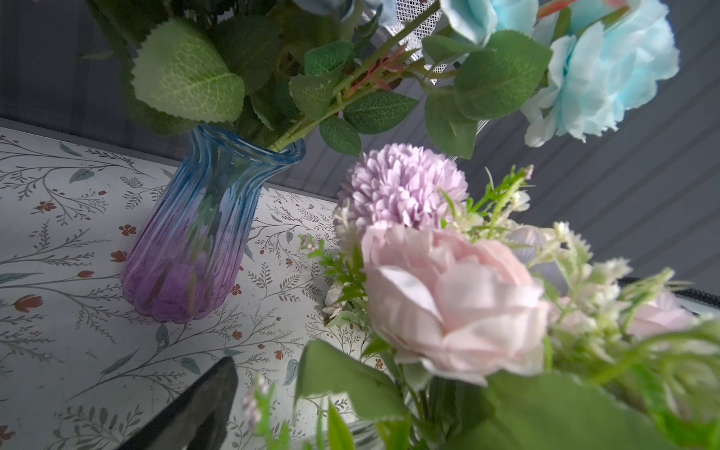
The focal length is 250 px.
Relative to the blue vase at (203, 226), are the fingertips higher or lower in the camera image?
The fingertips are lower in the camera image.

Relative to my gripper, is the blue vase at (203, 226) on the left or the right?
Left for the blue vase at (203, 226).

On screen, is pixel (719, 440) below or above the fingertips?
In the image, pixel (719, 440) is below the fingertips.

